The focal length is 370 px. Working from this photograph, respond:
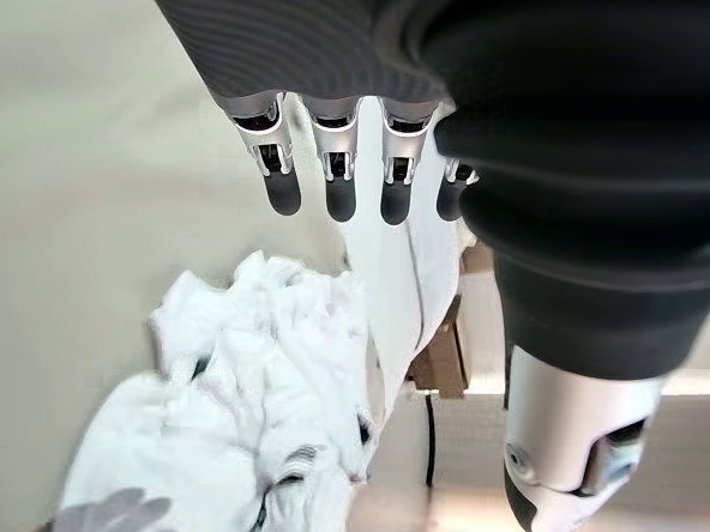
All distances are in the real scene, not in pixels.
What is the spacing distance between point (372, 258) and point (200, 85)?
0.398 meters

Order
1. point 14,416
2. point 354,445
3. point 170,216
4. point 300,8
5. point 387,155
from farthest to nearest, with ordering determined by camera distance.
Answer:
point 354,445 > point 170,216 > point 14,416 > point 387,155 > point 300,8

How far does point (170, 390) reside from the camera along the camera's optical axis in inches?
11.53

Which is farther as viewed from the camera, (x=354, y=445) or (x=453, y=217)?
(x=354, y=445)

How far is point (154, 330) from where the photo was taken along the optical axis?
298mm

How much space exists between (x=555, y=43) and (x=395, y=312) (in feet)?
2.434

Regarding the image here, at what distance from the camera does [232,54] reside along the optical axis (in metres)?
0.084

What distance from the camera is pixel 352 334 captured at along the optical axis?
1.768 ft

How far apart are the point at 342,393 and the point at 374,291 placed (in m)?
0.264

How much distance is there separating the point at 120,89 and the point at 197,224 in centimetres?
11.2

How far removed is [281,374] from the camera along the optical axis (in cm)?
36.9

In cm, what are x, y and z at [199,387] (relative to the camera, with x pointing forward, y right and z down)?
(31.1, -12.8, 10.1)

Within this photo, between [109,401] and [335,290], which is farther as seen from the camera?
[335,290]

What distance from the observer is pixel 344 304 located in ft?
1.747

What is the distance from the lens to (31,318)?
0.246 meters

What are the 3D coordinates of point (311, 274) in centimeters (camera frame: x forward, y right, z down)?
(44.9, -5.1, 1.1)

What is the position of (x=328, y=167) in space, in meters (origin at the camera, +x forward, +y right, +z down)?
(0.151, -0.010, -0.038)

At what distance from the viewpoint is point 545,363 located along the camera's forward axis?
2.31 inches

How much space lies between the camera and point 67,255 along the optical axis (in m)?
0.262

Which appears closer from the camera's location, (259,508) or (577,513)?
(577,513)

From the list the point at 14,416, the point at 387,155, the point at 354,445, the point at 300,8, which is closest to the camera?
the point at 300,8

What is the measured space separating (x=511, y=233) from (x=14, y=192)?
303mm

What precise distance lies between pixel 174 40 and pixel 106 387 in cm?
29.8
